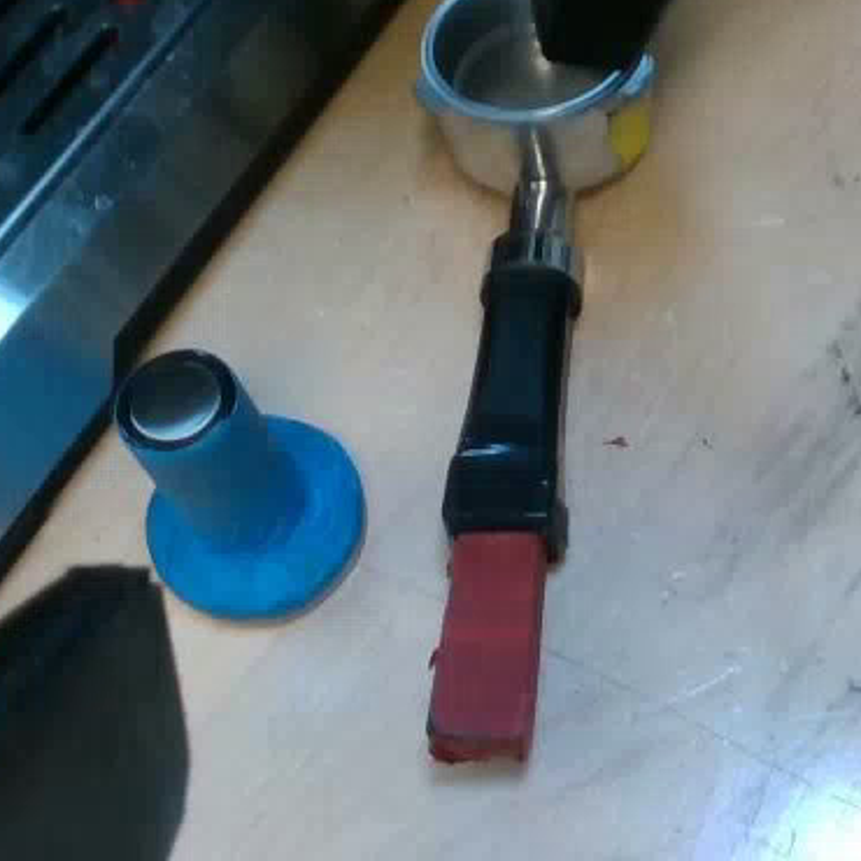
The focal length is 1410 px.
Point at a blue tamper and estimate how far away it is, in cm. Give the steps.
Location: (259, 501)
Endpoints: (149, 504), (348, 454)
Size in the image = √((348 − 149)² + (504 − 454)²) = 205 px
Physical size ≈ 4.7 cm
Distance from the camera = focal length × physical size / size in the image = 1410 × 4.7 / 205 = 32.3 cm
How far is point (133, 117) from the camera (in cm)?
34.3
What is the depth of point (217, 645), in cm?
33.3
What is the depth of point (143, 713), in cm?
11.2
